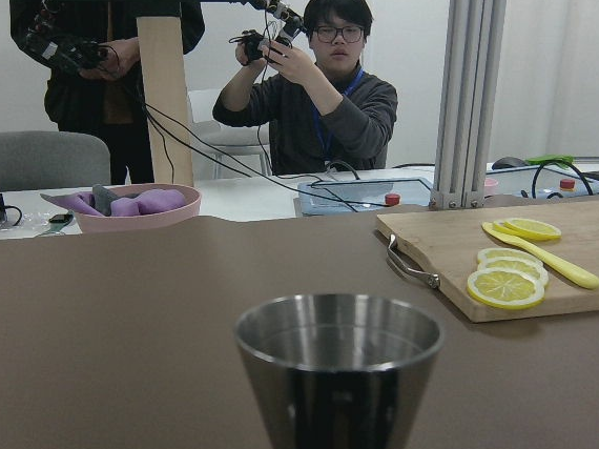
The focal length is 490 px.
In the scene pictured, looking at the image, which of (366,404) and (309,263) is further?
(309,263)

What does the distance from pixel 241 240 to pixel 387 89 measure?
104.7 centimetres

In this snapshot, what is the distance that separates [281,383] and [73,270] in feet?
1.475

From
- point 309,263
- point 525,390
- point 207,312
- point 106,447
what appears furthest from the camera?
point 309,263

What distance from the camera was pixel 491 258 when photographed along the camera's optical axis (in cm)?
46.1

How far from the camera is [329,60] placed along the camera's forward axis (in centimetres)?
148.4

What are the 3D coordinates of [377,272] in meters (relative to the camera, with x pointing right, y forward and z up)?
(0.078, 0.486, -0.048)

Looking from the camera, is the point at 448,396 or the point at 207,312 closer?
the point at 448,396

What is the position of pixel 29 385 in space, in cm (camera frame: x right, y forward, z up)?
(-17.9, 32.0, -10.7)

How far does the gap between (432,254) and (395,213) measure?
133mm

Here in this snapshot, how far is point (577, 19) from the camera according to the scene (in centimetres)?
231.0

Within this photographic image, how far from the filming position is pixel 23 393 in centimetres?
31.2

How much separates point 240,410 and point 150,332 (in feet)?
0.399

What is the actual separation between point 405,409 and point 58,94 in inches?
63.53

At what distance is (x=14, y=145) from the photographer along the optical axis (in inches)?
48.25

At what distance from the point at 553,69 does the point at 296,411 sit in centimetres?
278.4

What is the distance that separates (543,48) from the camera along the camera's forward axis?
2.412 metres

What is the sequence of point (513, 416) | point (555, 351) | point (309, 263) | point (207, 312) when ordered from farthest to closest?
1. point (309, 263)
2. point (207, 312)
3. point (555, 351)
4. point (513, 416)

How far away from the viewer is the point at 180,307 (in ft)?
1.382

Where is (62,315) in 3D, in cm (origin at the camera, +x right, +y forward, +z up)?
(-20.0, 40.8, -7.7)

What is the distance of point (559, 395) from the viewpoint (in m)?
0.307

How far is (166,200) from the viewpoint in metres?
0.752

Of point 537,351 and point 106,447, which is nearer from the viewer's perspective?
point 106,447
